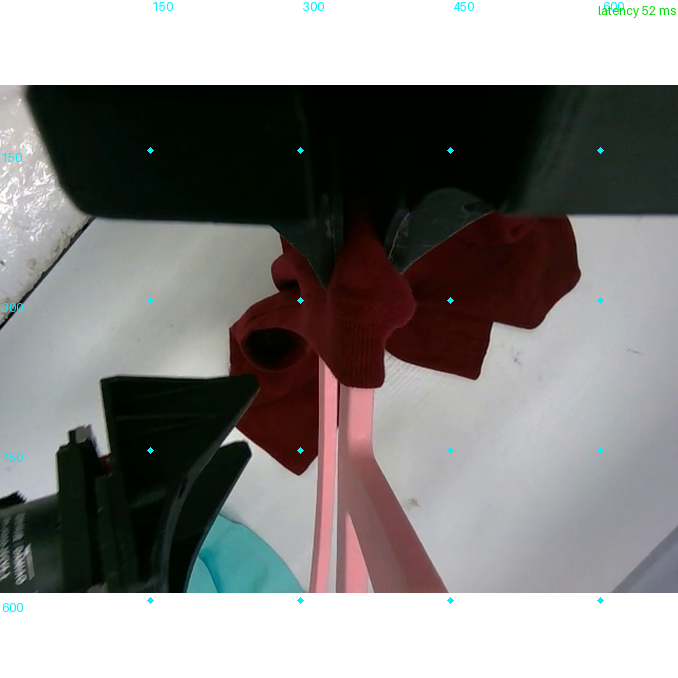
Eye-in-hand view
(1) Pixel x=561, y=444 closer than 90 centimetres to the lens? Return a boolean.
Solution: true
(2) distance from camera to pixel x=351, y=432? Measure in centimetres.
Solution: About 11.5 centimetres from the camera.
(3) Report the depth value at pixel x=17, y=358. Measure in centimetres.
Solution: The depth is 40.8 centimetres.
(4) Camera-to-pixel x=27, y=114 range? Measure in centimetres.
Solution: I'd estimate 38.2 centimetres.
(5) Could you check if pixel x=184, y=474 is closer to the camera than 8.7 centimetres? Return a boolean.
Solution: false
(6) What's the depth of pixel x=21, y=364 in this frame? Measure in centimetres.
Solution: It's roughly 40.9 centimetres from the lens.
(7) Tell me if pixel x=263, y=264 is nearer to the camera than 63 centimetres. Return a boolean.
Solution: true
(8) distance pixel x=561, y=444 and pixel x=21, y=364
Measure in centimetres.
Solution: Approximately 57.3 centimetres.
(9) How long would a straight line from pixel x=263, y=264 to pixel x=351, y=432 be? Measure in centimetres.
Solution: approx 32.2 centimetres
